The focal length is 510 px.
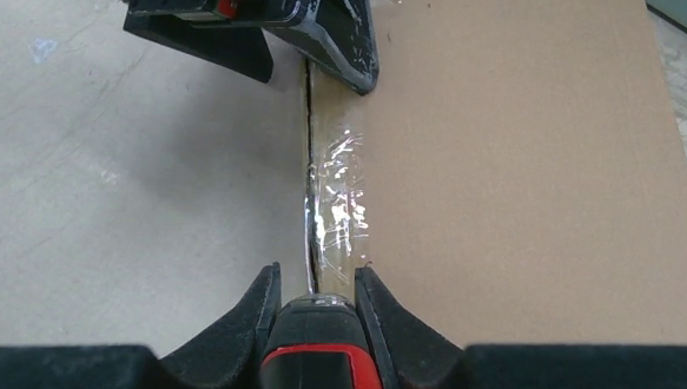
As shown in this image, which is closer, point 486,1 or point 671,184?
point 671,184

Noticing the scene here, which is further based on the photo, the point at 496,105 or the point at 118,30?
the point at 118,30

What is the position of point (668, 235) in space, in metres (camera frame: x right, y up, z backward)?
(0.157, -0.020, -0.251)

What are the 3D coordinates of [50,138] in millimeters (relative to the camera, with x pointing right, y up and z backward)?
(-167, 32, -283)

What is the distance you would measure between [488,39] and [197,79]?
0.17 metres

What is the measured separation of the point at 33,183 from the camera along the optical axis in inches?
10.87

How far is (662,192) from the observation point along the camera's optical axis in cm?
25.7

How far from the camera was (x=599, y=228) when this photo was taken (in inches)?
9.77

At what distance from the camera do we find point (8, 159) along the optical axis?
10.94 inches

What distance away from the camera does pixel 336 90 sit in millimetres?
255

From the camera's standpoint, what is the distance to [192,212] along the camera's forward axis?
28.1cm

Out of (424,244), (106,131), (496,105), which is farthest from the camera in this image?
(106,131)

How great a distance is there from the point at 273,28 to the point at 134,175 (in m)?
0.15

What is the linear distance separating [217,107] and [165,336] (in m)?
0.13

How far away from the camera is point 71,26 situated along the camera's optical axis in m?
0.30

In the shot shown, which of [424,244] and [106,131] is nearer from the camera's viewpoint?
[424,244]

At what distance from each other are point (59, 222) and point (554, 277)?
25.4 centimetres

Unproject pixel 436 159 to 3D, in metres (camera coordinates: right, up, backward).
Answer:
(0.045, 0.017, -0.252)

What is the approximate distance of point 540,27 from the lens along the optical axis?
276 millimetres

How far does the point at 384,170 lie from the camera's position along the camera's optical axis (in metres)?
0.25

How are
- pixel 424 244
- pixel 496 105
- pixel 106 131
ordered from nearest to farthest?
pixel 424 244 → pixel 496 105 → pixel 106 131

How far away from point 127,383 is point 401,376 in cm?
4.2
